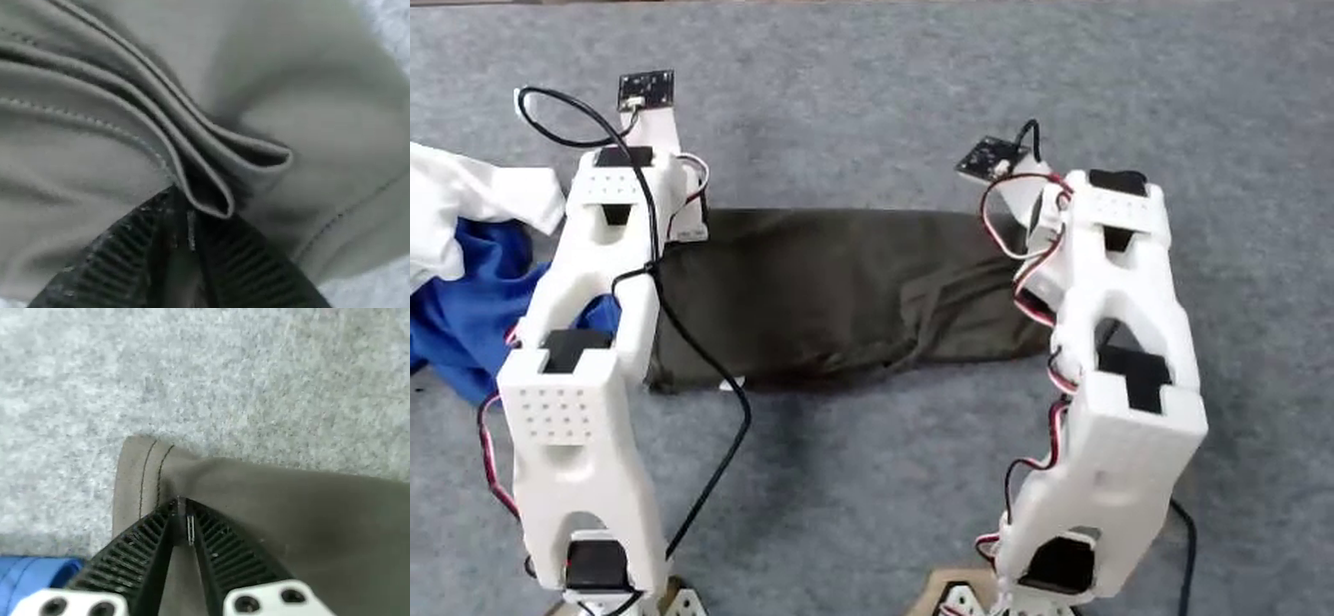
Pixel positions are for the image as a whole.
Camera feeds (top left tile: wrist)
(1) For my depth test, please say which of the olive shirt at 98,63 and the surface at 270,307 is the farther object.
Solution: olive shirt at 98,63
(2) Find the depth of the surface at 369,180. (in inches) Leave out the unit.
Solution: 4.6
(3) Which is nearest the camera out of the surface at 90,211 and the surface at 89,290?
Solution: surface at 89,290
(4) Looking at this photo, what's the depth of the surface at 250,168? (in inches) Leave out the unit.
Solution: 4.4
